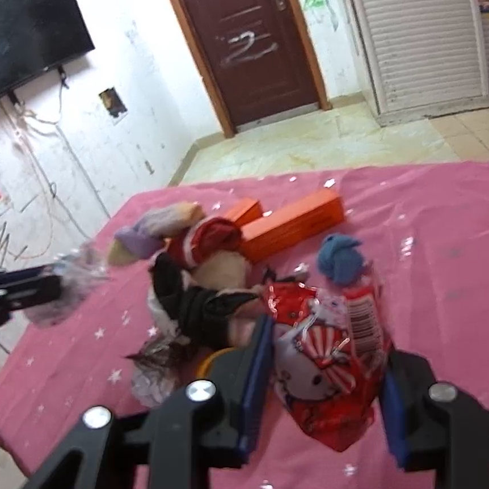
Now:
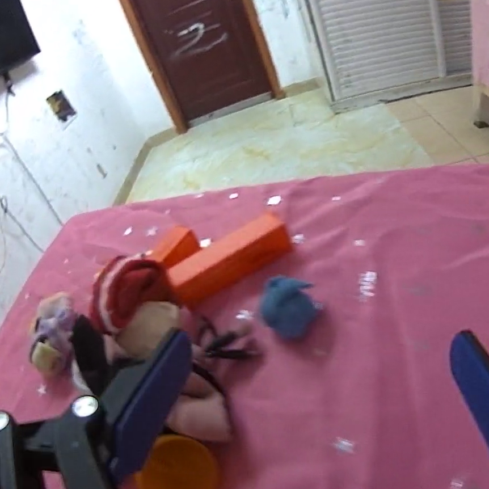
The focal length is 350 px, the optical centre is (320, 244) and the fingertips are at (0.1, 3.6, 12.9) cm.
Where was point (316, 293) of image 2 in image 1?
[364, 252]
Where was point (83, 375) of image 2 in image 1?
[159, 300]
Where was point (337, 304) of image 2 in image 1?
[380, 262]
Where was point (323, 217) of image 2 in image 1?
[372, 197]
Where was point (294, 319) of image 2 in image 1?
[346, 265]
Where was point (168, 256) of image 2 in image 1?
[240, 218]
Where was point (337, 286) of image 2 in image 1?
[381, 248]
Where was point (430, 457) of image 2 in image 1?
[455, 381]
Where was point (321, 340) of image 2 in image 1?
[367, 286]
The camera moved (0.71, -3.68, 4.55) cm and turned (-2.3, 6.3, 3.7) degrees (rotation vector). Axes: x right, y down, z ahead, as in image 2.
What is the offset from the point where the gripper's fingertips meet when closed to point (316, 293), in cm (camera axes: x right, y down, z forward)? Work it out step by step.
In image 1: (364, 252)
Lens distortion: small
With the camera's turn undone = (364, 252) rotated by (2.3, -6.3, -3.7) degrees = (325, 236)
Shift in y = 236 − 293 = -57 px
Pixels from centre = 236 − 244 = -8 px
Depth = (focal length × move down − pixels from centre × move ahead) ÷ shift = (350 × (-3.68) − (-8) × 4.55) ÷ (-57) = (-1288 − (-36.4)) ÷ (-57) = -1251.6 ÷ (-57) = 22.0 cm
Right of the camera = (x − centre x) × depth ÷ focal length = (316 − 320) × 22.0 ÷ 350 = -0.3 cm
Down from the camera = (y − centre y) × depth ÷ focal length = (293 − 244) × 22.0 ÷ 350 = 3.1 cm
From the fingertips = (right, down, depth) − fingertips = (-0.3, 3.1, 22.0) − (0.1, 3.6, 12.9) = (-0.4, -0.5, 9.1) cm
Between the fingers? no
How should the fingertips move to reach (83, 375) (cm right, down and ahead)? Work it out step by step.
In image 1: (159, 300)
Lens distortion: too large to triangulate
Depth ≈ 15.0 cm
Right of the camera ≈ -13.1 cm
Down from the camera ≈ 7.3 cm
From the fingertips = (right, down, depth) − fingertips = (-13.1, 7.3, 15.0) − (0.1, 3.6, 12.9) = (-13.2, 3.7, 2.1) cm
Between the fingers? no
